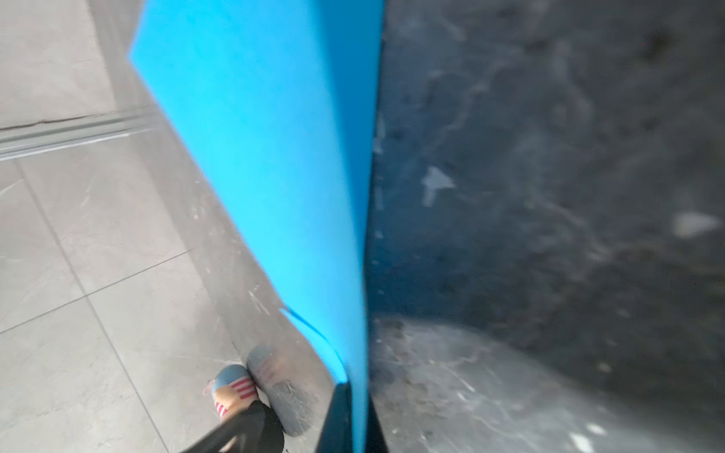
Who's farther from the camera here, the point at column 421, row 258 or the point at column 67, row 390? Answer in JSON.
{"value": "point at column 67, row 390"}

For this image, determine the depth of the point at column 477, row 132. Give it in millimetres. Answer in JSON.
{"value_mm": 64}

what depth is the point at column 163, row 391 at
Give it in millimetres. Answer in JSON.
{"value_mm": 563}

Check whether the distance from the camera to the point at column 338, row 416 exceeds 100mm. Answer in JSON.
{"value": false}

